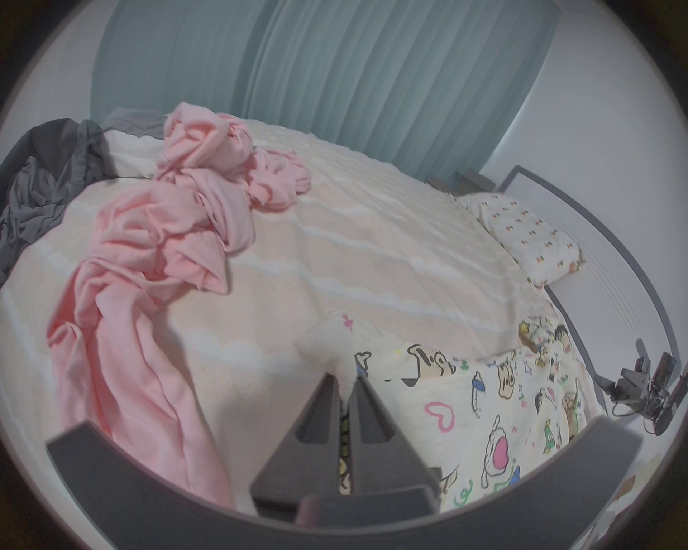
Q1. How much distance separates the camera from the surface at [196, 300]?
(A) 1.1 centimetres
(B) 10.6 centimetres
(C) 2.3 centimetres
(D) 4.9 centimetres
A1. B

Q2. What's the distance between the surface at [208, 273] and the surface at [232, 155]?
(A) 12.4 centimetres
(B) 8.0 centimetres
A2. A

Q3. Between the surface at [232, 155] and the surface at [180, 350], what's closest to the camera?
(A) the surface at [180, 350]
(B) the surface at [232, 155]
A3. A

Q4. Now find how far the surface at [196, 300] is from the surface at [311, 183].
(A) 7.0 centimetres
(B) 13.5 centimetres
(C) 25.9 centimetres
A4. C

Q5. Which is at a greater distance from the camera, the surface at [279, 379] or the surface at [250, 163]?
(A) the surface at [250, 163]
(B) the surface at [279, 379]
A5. A

